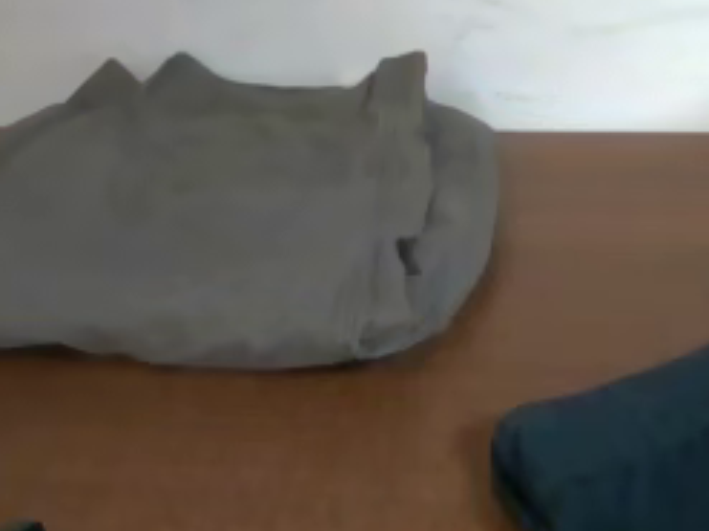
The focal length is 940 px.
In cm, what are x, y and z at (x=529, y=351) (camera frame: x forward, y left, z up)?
(40.8, -7.8, -3.8)

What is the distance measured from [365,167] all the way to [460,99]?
141mm

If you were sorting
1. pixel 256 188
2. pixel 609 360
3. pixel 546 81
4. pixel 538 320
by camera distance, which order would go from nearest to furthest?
pixel 609 360
pixel 538 320
pixel 256 188
pixel 546 81

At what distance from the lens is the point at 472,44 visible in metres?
0.598

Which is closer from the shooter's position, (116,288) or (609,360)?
(609,360)

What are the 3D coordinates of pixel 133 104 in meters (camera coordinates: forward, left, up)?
(0.624, 0.137, 0.103)

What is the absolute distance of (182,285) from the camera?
44.1cm

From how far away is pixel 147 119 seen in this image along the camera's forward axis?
606 mm

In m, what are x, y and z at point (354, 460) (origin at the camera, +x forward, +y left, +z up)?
(0.362, -0.001, -0.074)

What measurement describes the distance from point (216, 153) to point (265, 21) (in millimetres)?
115

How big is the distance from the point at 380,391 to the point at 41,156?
0.915 ft

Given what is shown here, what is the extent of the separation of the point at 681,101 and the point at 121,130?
1.161 ft

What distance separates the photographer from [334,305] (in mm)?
411

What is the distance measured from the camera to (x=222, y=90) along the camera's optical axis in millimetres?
624

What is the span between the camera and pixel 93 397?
41.4 centimetres

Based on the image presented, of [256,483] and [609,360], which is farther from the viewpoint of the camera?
[609,360]

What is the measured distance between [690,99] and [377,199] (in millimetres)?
245

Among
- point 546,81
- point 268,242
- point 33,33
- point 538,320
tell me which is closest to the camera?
point 538,320

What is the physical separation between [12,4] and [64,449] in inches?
14.71

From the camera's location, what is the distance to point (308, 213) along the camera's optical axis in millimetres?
479

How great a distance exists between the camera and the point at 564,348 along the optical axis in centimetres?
40.7

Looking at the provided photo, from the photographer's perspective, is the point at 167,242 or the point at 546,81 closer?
the point at 167,242

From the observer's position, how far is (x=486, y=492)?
340 mm
